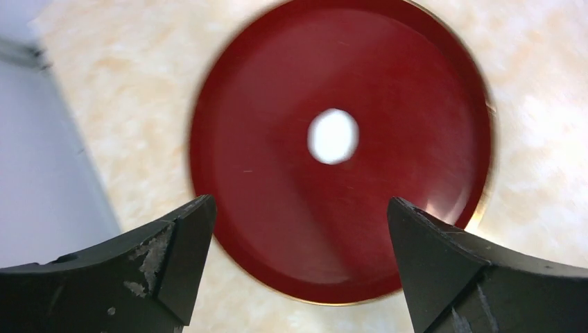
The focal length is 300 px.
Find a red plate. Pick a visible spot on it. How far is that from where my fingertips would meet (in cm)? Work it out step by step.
Where the fingertips would meet: pixel (298, 205), depth ≈ 14.9 cm
Red plate: pixel (364, 57), depth ≈ 29.7 cm
Forward = object depth - fingertip depth = 29.7 - 14.9 = 14.8 cm
Right of the fingertips ≈ 6.5 cm
Down from the fingertips ≈ -12.8 cm
Total distance = sqrt(forward^2 + right^2 + down^2) = sqrt(14.8^2 + 6.5^2 + (-12.8)^2) = 20.6 cm
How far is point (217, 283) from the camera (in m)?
0.350
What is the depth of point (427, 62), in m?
0.278
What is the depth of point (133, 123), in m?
0.395
